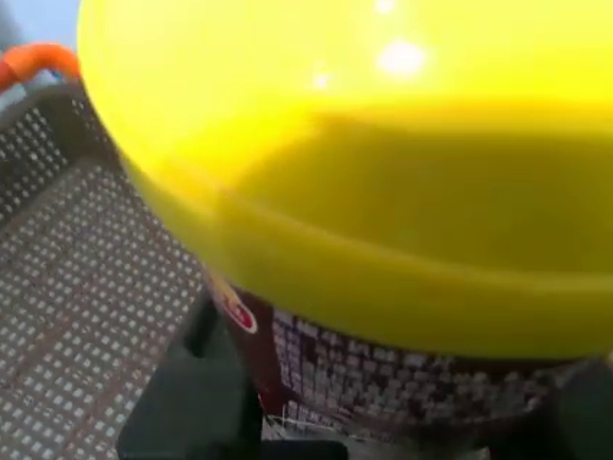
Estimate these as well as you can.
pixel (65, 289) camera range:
42.9 cm
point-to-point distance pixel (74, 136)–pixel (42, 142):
3.1 cm
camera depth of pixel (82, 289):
42.7 cm
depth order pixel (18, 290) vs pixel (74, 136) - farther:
Pixel (74, 136)
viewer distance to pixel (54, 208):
47.9 cm
